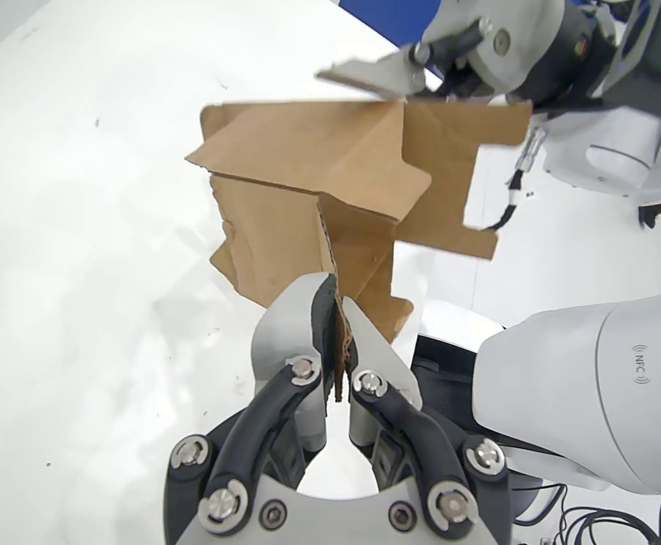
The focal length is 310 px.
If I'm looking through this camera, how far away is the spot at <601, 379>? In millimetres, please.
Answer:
It's about 282 mm away.
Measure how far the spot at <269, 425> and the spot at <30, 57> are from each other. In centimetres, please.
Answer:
It comes to 49.7 cm.
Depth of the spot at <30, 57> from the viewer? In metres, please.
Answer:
0.330 m.
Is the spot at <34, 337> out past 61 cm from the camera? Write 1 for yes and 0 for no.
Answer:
0
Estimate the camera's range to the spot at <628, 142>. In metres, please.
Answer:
0.201 m from the camera.
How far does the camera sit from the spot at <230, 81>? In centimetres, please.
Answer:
Roughly 42.0 cm.
